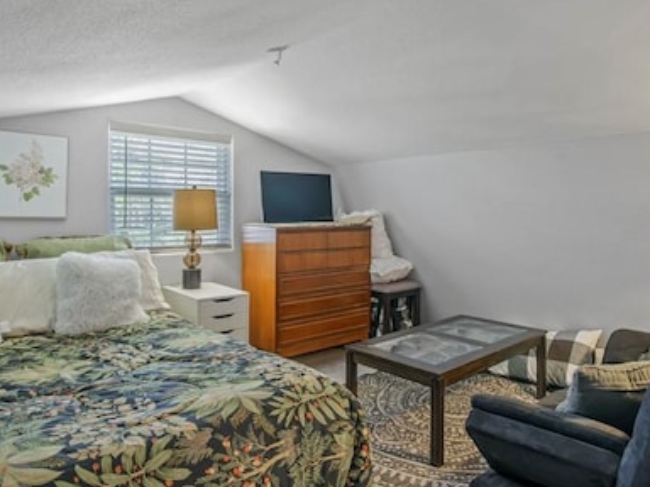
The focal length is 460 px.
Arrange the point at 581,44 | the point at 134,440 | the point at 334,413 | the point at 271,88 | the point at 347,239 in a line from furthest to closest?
the point at 347,239, the point at 271,88, the point at 581,44, the point at 334,413, the point at 134,440

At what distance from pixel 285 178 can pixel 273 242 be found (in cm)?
91

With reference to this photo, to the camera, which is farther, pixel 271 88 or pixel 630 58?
pixel 271 88

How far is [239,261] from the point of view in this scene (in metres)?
4.36

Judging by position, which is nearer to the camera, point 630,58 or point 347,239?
point 630,58

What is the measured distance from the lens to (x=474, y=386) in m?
3.31

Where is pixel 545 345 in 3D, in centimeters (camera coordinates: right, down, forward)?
(154, 71, 316)

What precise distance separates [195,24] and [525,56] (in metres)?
1.70

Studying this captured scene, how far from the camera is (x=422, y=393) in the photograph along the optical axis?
3235 millimetres

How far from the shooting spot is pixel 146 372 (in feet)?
6.44

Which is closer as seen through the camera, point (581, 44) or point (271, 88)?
point (581, 44)

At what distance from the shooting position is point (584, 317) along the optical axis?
342cm

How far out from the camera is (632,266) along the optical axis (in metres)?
3.15

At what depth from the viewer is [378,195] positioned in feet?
15.5

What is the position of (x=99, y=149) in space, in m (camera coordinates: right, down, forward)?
(-1.69, -0.72, 3.59)

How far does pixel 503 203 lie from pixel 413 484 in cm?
238

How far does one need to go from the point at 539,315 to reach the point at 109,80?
3457 mm

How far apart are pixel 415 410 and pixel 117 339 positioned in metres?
1.81

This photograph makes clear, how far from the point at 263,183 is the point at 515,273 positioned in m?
2.40

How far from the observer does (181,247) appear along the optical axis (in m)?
4.07

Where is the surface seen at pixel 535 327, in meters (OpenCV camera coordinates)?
(1.73, 0.68, 3.73)

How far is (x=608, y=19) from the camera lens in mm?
2005

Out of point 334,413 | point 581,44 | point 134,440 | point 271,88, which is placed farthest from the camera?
point 271,88
